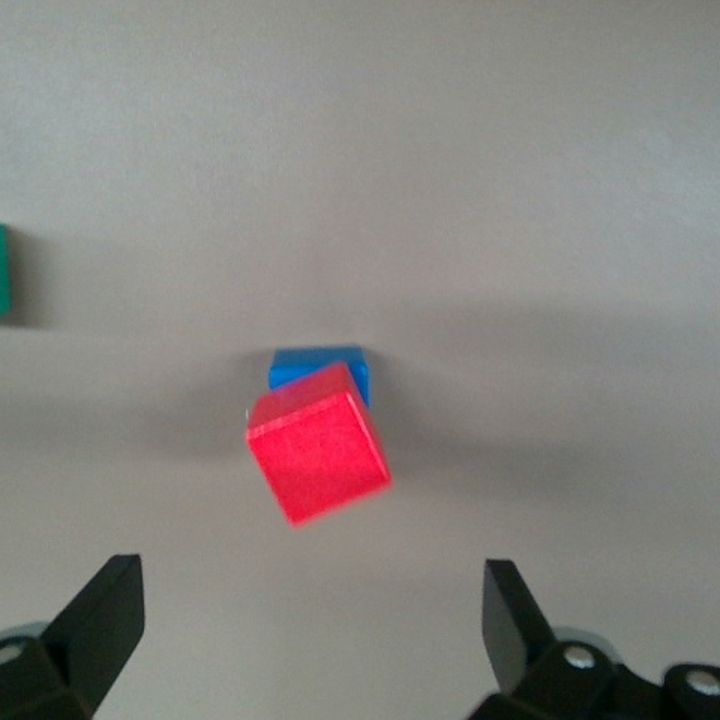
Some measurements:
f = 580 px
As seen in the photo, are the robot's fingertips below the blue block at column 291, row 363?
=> yes
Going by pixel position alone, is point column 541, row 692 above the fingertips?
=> no
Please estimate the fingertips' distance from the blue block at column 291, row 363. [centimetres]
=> 15.1 centimetres
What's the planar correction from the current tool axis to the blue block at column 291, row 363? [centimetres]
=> left by 2.2 centimetres and up by 4.3 centimetres
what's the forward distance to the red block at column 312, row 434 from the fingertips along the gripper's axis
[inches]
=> 3.7 inches
